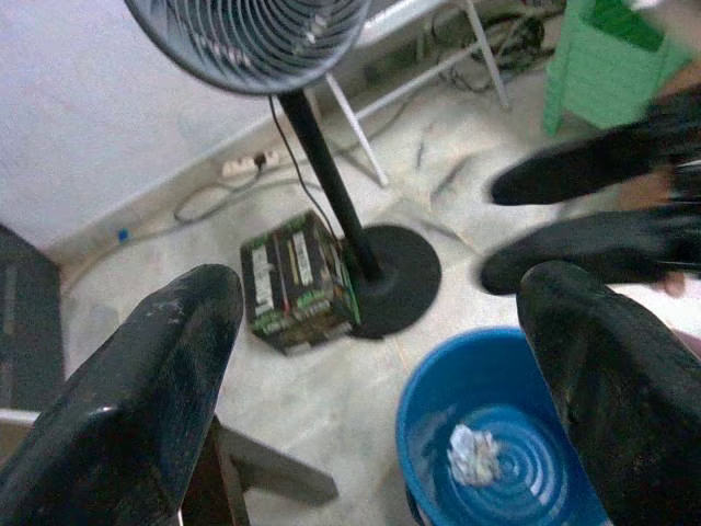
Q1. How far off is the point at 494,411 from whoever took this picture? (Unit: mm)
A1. 749 millimeters

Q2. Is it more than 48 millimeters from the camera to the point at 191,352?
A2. Yes

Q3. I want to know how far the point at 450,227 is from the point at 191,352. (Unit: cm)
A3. 95.6 centimeters

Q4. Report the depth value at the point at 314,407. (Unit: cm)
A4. 85.1 centimeters

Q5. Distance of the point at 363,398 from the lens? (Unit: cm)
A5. 83.8 centimeters

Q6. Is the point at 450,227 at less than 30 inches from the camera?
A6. No

